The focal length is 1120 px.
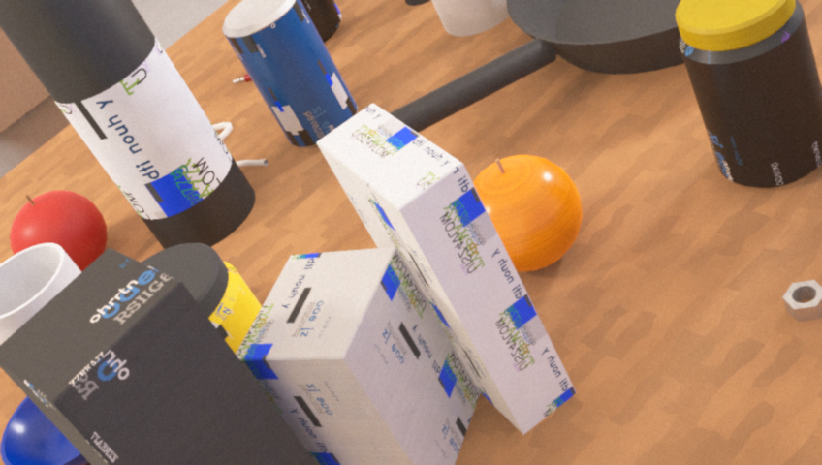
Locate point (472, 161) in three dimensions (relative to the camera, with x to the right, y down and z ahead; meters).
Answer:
(0.045, -0.052, 0.826)

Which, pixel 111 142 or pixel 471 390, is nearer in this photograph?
pixel 471 390

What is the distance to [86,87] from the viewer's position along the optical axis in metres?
0.796

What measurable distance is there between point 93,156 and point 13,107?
7.646ft

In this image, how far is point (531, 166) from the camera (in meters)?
0.677

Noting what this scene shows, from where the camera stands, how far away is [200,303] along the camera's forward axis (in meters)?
0.636

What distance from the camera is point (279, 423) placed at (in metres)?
0.556

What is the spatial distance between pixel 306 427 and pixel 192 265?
137mm

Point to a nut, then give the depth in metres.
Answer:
(801, 294), 0.596 metres

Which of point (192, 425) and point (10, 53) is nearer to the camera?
point (192, 425)

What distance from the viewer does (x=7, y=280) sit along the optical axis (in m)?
0.845

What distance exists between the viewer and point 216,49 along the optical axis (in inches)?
46.32

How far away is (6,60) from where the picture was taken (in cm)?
321.3

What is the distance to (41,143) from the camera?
10.104 feet

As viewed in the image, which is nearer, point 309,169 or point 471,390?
point 471,390

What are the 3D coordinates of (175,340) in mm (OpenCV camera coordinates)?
(-106, 49, 506)

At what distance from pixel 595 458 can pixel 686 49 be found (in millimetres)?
237

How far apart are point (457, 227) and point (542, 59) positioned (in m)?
0.324
